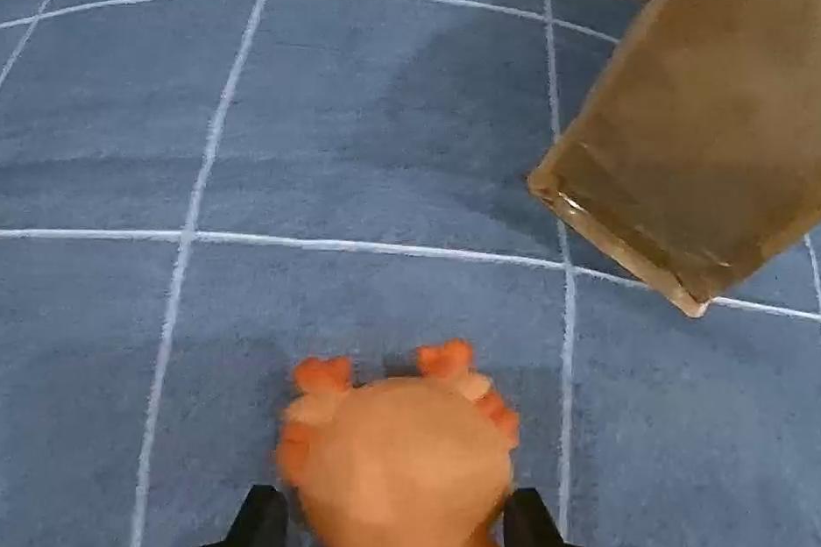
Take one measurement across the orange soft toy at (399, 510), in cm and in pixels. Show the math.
Actual size: about 4.5 cm
Edges: (312, 526), (507, 491)
Apparent size = sqrt((507 - 312)^2 + (526 - 491)^2) = 198 px
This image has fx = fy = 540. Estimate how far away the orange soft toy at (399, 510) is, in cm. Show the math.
Distance = focal length * actual size / apparent size = 540 * 4.5 / 198 = 12.3 cm
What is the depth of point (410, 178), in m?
0.175
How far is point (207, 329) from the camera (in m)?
0.158
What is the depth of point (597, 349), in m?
0.165
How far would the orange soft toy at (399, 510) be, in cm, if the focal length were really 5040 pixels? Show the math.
Distance = focal length * actual size / apparent size = 5040 * 4.5 / 198 = 114.5 cm
